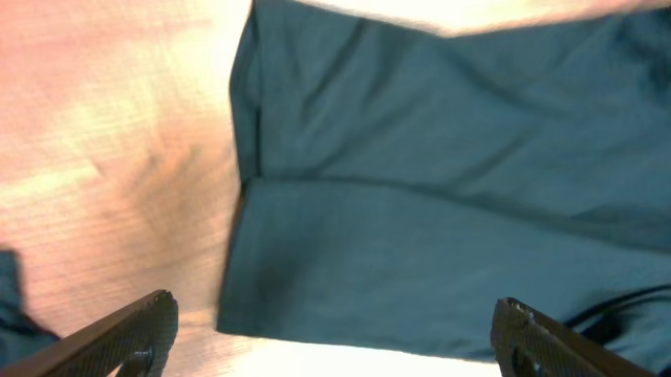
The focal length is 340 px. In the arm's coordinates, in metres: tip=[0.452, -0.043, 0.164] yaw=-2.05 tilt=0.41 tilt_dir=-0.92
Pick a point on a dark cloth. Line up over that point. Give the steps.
Dark cloth: pixel (26, 338)
Spot straight below the gripper: (295, 212)
Offset right in the image ≈ -0.183 m
Offset up in the image ≈ -0.083 m
Image right, in the arm's axes = (cos(yaw), sin(yaw)) = (cos(-2.05), sin(-2.05)) = (-0.461, -0.887)
Image up, in the arm's axes = (-sin(yaw), cos(yaw)) = (0.887, -0.461)
Move = offset right · image right + offset up · image up = -0.183 · (-0.461, -0.887) + (-0.083) · (0.887, -0.461) = (0.011, 0.201) m
Goal = tip + move = (0.452, -0.043) + (0.011, 0.201) = (0.463, 0.158) m
Distance to move = √(0.011² + 0.201²) = 0.201 m
Lined up before the move (within 0.02 m)? 0.201 ≥ 0.02, so no
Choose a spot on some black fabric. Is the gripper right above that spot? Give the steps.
Black fabric: pixel (455, 172)
Spot straight below the gripper: (295, 212)
Offset right in the image ≈ 0.133 m
Offset up in the image ≈ 0.032 m
Image right, in the arm's axes = (cos(yaw), sin(yaw)) = (cos(-2.05), sin(-2.05)) = (-0.461, -0.887)
Image up, in the arm's axes = (-sin(yaw), cos(yaw)) = (0.887, -0.461)
Move = offset right · image right + offset up · image up = 0.133 · (-0.461, -0.887) + 0.032 · (0.887, -0.461) = (-0.033, -0.133) m
Goal = tip + move = (0.452, -0.043) + (-0.033, -0.133) = (0.419, -0.176) m
Distance to move = √((-0.033)² + (-0.133)²) = 0.137 m
Lined up (within 0.02 m)? 0.137 ≥ 0.02, so no
